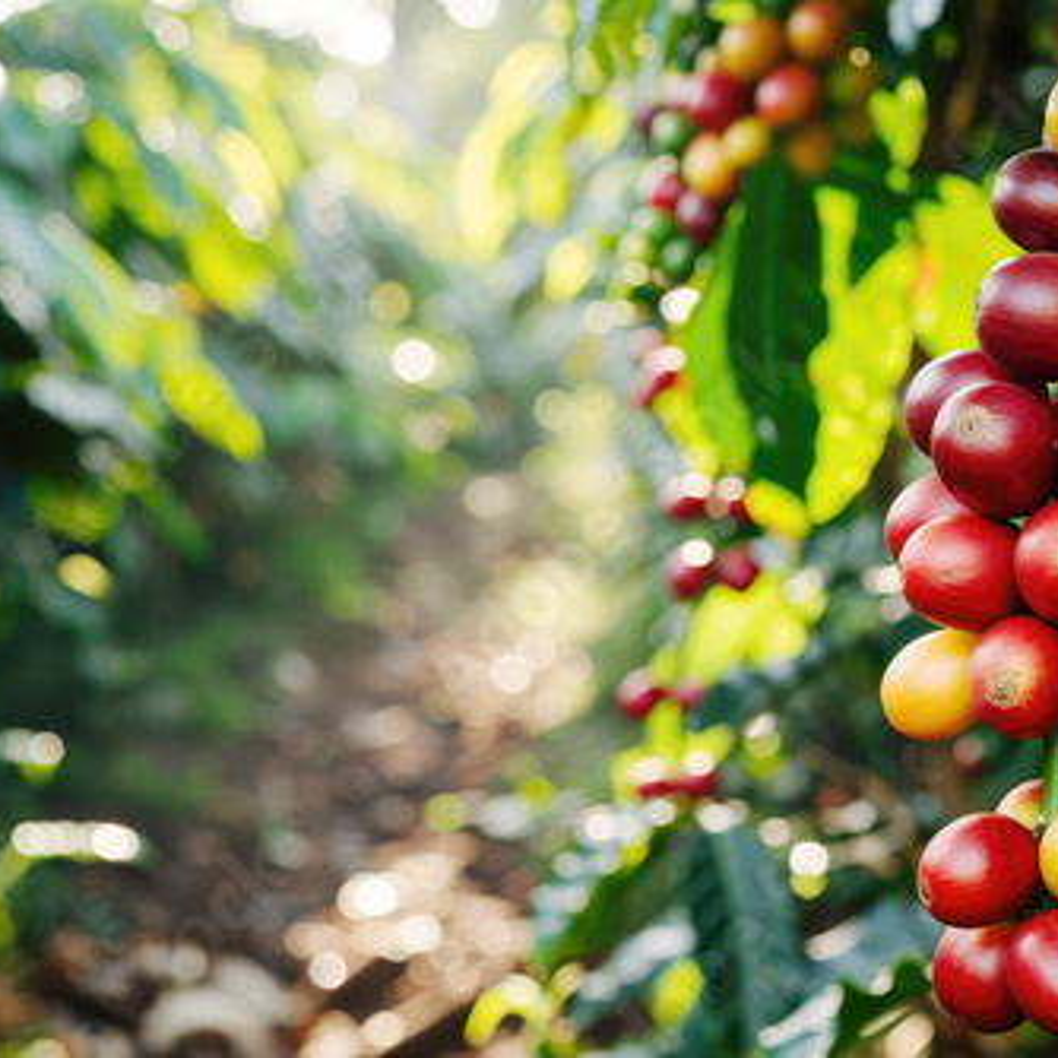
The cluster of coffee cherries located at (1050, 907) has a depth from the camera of 17.2 cm.
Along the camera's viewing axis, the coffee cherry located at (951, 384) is 18.8 cm out.
